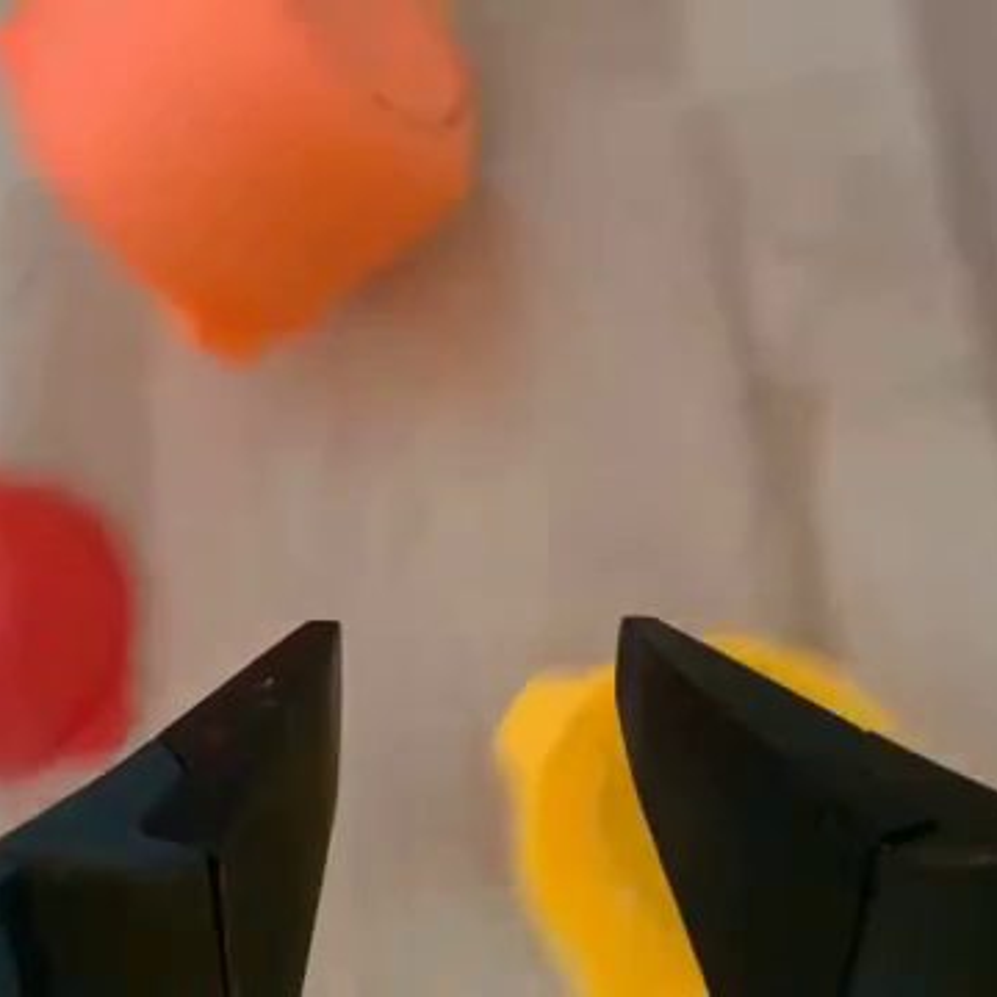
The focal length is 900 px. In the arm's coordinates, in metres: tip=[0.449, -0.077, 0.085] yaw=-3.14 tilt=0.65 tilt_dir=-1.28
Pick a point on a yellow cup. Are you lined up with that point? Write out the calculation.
Yellow cup: at (618, 829)
Spot straight below the gripper: (523, 695)
Error right in the picture: about 0.015 m
Error up in the picture: about -0.024 m
Picture right, in the arm's axes = (cos(yaw), sin(yaw)) = (cos(-3.14), sin(-3.14)) = (-1.000, -0.002)
Picture up, in the arm's axes = (-sin(yaw), cos(yaw)) = (0.002, -1.000)
Move = error right * picture right + error up * picture up = 0.015 * (-1.000, -0.002) + (-0.024) * (0.002, -1.000) = (-0.015, 0.024) m
New position = tip + move = (0.449, -0.077) + (-0.015, 0.024) = (0.434, -0.053) m
Length of the move = sqrt((-0.015)^2 + 0.024^2) = 0.028 m
Lined up (within 0.02 m)? 0.028 >= 0.02, so no
